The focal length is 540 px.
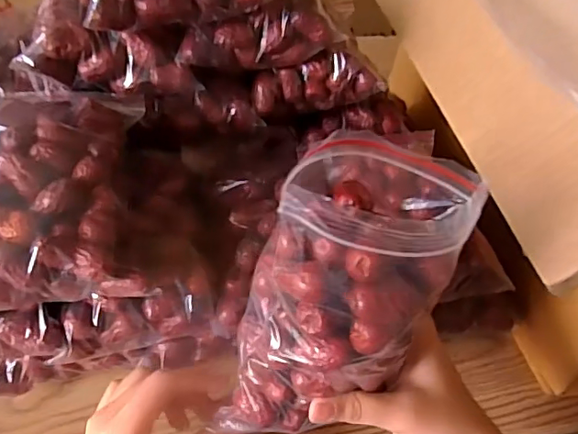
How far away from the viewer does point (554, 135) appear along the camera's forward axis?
341mm

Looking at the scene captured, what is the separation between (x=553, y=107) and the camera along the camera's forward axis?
34.6cm

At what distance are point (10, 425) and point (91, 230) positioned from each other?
192mm

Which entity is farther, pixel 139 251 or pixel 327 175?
pixel 327 175

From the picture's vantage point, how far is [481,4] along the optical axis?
0.420 metres

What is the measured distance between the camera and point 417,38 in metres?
0.452

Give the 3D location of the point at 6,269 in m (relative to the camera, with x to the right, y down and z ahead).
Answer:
(-0.151, 0.028, 0.279)

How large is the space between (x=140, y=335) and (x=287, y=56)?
9.28 inches

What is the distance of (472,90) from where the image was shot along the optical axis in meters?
0.396

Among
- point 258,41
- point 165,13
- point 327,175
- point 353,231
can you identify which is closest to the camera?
point 353,231

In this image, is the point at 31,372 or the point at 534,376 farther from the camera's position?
the point at 534,376

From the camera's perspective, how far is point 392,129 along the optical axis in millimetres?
503

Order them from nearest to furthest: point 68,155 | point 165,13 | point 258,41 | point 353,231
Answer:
point 353,231
point 68,155
point 165,13
point 258,41

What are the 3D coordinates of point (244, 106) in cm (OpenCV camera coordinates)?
(-3.6, -8.8, 43.4)

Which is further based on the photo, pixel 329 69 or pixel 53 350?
pixel 329 69

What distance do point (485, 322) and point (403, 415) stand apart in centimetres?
20.2

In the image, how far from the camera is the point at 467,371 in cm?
46.6

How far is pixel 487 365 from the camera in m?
0.472

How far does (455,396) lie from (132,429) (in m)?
0.185

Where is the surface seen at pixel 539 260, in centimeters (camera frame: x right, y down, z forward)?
(14.5, 2.5, 31.7)

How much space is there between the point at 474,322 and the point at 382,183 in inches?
5.81

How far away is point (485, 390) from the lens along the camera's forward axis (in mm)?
458

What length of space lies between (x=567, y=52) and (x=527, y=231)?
11.9 centimetres
